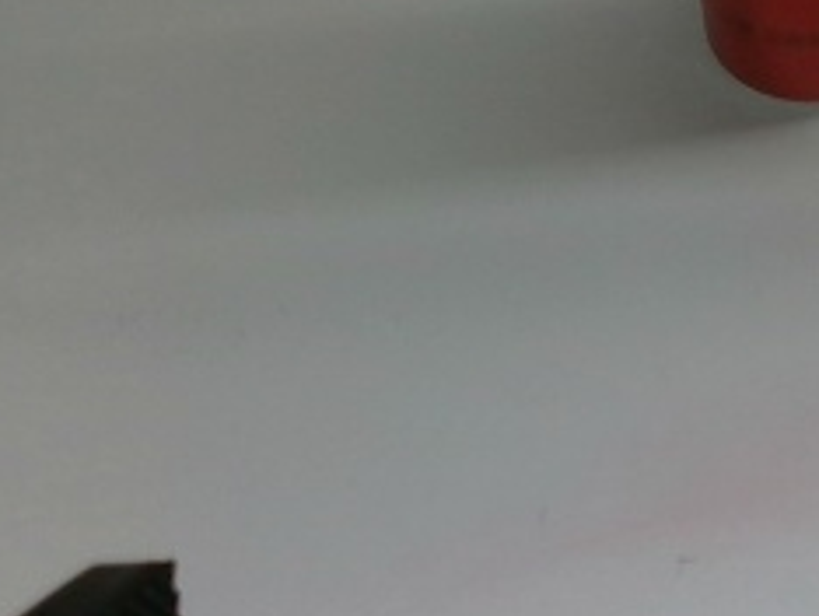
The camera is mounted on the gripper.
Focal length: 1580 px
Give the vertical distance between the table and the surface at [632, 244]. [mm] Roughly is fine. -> 0
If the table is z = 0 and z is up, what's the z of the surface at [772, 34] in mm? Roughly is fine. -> 30
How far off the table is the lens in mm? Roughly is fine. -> 311
